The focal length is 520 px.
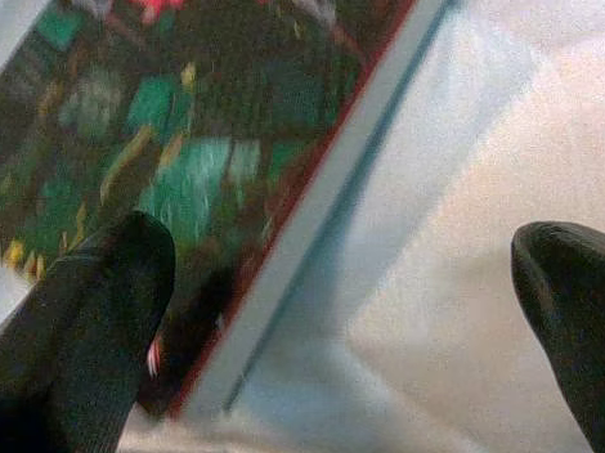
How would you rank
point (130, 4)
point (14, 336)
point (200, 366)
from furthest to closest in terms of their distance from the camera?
point (130, 4), point (200, 366), point (14, 336)

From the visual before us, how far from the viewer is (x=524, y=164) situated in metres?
0.109

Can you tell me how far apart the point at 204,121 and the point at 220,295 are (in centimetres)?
4.4

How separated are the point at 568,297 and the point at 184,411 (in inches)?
3.24

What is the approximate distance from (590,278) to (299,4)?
3.62 inches

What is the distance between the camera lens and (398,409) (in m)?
0.123

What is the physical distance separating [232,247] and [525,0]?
3.38 inches

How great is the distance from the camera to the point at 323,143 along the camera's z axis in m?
0.116

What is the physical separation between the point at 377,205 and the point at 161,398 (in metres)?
0.064

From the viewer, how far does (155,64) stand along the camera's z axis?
0.469 feet

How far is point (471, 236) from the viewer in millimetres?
112

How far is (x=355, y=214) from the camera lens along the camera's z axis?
0.120 metres

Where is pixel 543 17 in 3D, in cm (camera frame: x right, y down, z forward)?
(5.3, -4.6, 10.9)

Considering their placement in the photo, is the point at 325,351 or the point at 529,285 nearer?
the point at 529,285

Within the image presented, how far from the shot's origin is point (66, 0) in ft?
0.560

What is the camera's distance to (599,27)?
0.343ft

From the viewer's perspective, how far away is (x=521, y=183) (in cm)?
10.9

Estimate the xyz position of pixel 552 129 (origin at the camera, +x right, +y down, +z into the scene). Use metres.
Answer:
(0.053, -0.020, 0.107)

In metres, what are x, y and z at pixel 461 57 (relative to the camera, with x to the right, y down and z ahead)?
(0.036, -0.038, 0.114)

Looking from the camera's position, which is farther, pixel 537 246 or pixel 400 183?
pixel 400 183

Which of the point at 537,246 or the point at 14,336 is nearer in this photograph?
the point at 14,336

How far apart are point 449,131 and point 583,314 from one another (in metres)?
0.050

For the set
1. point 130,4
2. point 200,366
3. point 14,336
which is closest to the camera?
point 14,336
